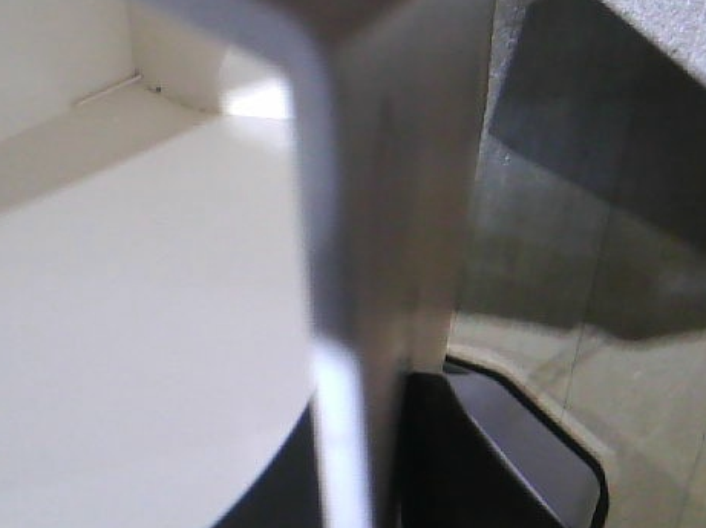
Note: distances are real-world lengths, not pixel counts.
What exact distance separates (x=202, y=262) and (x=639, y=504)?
0.660m

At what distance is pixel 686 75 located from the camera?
65.0 centimetres

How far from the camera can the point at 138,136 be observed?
1.531ft

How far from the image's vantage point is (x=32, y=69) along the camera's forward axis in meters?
0.449

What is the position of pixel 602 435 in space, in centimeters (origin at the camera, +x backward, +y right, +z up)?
(-82.1, 26.8, -18.4)

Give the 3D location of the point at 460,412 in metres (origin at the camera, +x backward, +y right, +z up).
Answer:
(-0.114, 0.016, -0.022)

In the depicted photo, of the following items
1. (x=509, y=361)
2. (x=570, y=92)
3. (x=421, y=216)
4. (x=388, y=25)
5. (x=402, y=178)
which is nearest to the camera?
(x=388, y=25)

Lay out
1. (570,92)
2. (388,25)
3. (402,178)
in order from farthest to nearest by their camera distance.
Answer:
(570,92), (402,178), (388,25)

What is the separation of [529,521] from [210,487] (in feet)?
0.597

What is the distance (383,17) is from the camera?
8.1cm

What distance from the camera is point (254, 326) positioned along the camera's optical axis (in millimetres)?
311

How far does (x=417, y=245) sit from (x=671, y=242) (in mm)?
645

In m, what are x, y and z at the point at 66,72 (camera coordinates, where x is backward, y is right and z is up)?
(-0.479, -0.177, 0.119)

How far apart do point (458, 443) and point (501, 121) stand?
0.665m

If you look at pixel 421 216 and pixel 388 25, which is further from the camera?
pixel 421 216

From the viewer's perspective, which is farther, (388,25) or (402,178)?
(402,178)

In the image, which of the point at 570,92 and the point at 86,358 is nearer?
the point at 86,358

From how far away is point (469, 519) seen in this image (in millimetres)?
85

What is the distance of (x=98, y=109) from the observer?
0.490m

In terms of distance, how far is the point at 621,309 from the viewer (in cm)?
75.7

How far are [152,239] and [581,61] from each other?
0.471 meters

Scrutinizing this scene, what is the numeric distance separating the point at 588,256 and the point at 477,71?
58.2 centimetres

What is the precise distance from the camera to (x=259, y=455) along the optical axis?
0.858 ft
